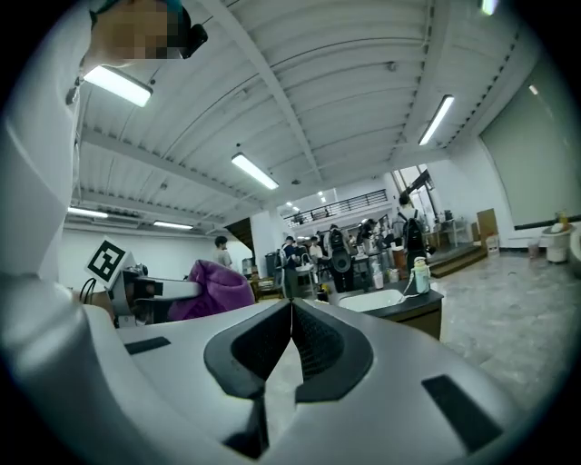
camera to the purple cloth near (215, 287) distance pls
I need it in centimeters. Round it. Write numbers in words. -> nineteen centimetres
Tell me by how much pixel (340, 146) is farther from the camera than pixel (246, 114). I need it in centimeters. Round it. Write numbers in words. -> ninety-one centimetres
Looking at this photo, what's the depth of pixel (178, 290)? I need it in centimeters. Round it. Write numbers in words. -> sixteen centimetres
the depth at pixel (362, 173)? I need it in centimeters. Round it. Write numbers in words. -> three hundred six centimetres
